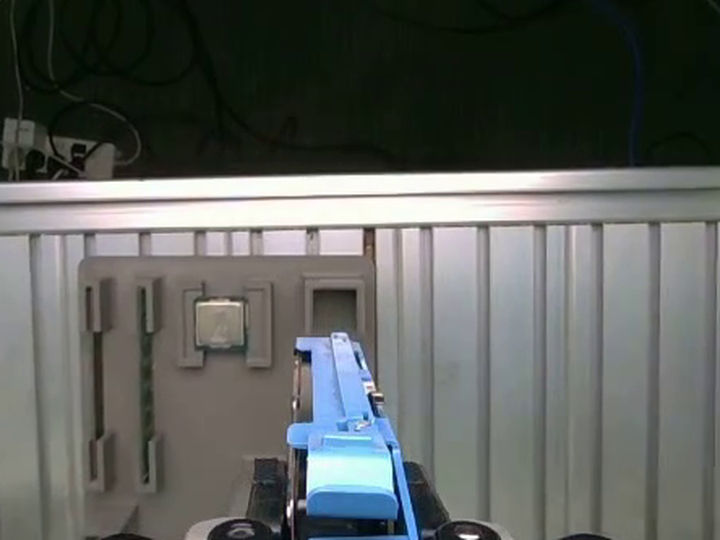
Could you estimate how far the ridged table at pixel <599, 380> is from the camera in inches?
19 inches
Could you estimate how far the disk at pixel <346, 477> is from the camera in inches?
5 inches
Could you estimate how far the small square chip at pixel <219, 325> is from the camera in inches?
17 inches
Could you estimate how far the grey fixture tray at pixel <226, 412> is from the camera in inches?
18 inches
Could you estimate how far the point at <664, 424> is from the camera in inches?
19 inches
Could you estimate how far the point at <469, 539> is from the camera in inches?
5 inches
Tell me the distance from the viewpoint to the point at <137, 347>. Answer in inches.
17 inches
